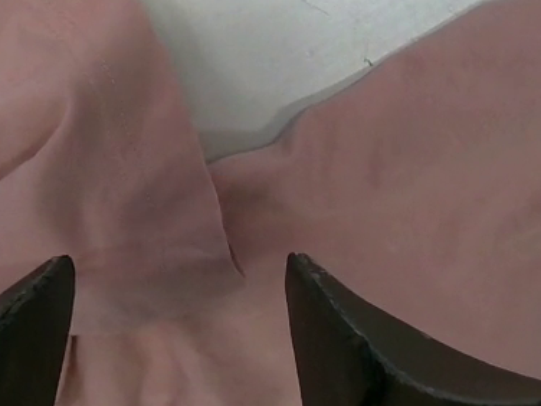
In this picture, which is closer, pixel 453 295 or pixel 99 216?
pixel 99 216

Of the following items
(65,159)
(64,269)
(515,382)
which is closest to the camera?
(515,382)

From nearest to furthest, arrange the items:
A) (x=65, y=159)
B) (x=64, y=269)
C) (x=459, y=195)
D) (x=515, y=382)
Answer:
(x=515, y=382) < (x=64, y=269) < (x=65, y=159) < (x=459, y=195)

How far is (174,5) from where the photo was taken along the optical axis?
18.2 centimetres

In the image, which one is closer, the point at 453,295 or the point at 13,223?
the point at 13,223

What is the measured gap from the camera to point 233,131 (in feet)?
0.64

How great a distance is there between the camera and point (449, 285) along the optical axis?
21.1 centimetres

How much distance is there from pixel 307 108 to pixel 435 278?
0.252 feet

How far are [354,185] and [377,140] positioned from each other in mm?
17

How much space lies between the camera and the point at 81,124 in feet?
0.59

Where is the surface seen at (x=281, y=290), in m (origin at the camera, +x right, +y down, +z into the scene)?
(0.003, 0.032, 0.211)

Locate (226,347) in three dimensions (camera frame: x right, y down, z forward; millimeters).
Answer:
(-17, 56, 220)

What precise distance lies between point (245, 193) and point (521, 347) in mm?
119

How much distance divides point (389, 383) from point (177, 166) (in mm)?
125

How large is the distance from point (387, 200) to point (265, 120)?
51mm

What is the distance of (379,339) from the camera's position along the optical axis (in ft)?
0.30

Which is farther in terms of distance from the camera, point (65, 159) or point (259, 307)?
point (259, 307)

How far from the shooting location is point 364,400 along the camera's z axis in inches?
3.26

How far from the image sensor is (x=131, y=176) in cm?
18.6

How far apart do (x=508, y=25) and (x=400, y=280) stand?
0.305ft

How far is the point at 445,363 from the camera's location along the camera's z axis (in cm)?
8.2

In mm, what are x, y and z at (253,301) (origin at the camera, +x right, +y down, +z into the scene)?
(-7, 37, 213)

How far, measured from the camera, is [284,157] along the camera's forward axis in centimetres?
19.2
